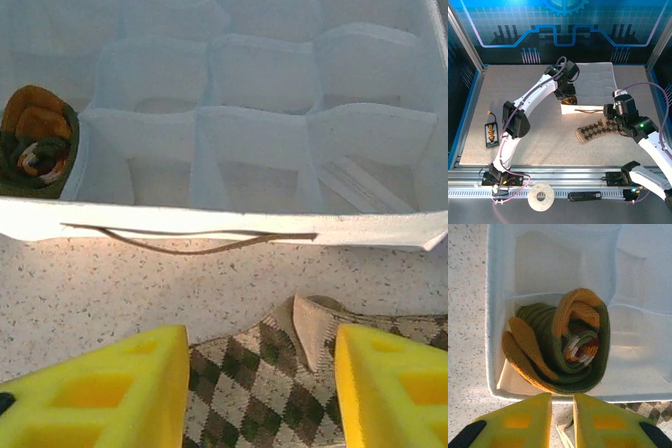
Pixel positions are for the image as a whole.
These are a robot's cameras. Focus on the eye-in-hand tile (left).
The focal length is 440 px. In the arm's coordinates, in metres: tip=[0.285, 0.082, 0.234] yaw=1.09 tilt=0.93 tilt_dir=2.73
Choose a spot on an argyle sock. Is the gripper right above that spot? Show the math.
Argyle sock: at (269, 383)
Where the gripper would land: (294, 385)
Error right in the picture ≈ -0.016 m
Error up in the picture ≈ 0.001 m
Picture right, in the arm's axes = (cos(yaw), sin(yaw)) = (cos(1.09), sin(1.09)) = (0.462, 0.887)
Picture up, in the arm's axes = (-sin(yaw), cos(yaw)) = (-0.887, 0.462)
Move = error right · picture right + error up · picture up = -0.016 · (0.462, 0.887) + 0.001 · (-0.887, 0.462) = (-0.008, -0.014) m
Goal = tip + move = (0.285, 0.082) + (-0.008, -0.014) = (0.277, 0.068) m
Distance to move = √((-0.008)² + (-0.014)²) = 0.016 m
Lined up (within 0.02 m)? 0.016 < 0.02, so yes
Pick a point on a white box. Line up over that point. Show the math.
White box: at (432, 81)
Where the gripper would land: (294, 385)
Error right in the picture ≈ 0.098 m
Error up in the picture ≈ 0.169 m
Picture right, in the arm's axes = (cos(yaw), sin(yaw)) = (cos(1.09), sin(1.09)) = (0.462, 0.887)
Picture up, in the arm's axes = (-sin(yaw), cos(yaw)) = (-0.887, 0.462)
Move = error right · picture right + error up · picture up = 0.098 · (0.462, 0.887) + 0.169 · (-0.887, 0.462) = (-0.105, 0.165) m
Goal = tip + move = (0.285, 0.082) + (-0.105, 0.165) = (0.180, 0.247) m
Distance to move = √((-0.105)² + 0.165²) = 0.196 m
Lined up to begin with (within 0.02 m)? 0.196 ≥ 0.02, so no
